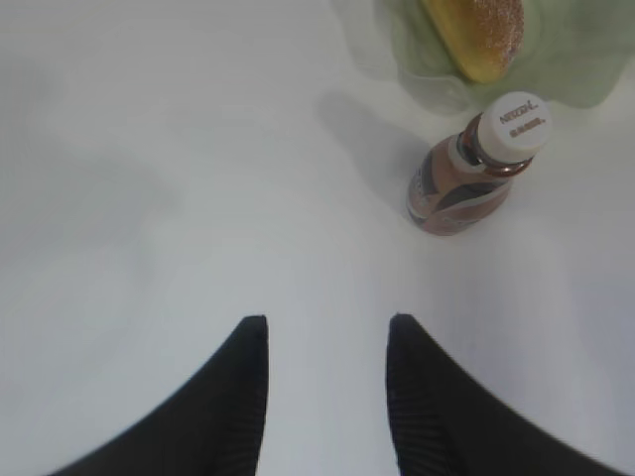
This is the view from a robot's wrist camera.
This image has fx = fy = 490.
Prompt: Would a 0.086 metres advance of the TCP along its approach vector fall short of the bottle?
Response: Yes

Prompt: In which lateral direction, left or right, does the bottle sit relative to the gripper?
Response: right

